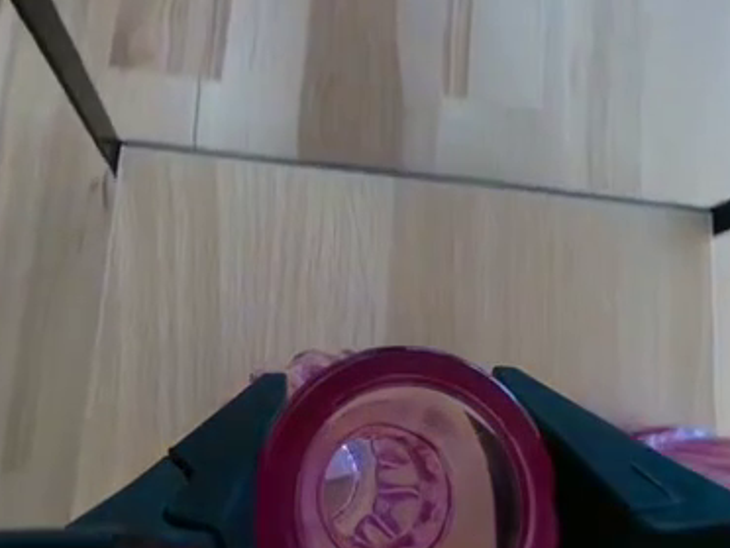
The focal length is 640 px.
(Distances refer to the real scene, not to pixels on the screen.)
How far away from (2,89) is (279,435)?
0.224 meters

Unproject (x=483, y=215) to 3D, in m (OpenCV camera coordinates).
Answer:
(0.038, -0.019, 0.209)

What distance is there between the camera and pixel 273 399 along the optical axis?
92 mm

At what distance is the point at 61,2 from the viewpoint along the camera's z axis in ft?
0.810

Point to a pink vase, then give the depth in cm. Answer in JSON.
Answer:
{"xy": [405, 497], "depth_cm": 8.2}

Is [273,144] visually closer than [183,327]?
No

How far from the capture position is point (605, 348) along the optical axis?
8.21 inches

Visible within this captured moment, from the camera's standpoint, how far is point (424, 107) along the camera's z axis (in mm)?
264

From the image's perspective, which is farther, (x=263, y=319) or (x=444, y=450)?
(x=263, y=319)

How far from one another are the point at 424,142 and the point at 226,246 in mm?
104

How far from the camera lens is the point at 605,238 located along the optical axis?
21.5cm

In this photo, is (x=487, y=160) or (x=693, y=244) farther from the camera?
(x=487, y=160)

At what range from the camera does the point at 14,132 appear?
234mm

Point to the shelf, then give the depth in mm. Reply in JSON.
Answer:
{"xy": [397, 274], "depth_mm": 201}

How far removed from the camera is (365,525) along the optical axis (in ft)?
0.261

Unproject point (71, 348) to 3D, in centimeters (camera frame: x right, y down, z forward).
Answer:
(-10.6, 2.7, 22.3)

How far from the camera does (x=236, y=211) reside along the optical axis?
19.6 cm

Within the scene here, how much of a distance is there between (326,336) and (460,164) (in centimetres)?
10.5

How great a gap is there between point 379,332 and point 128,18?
0.164 meters
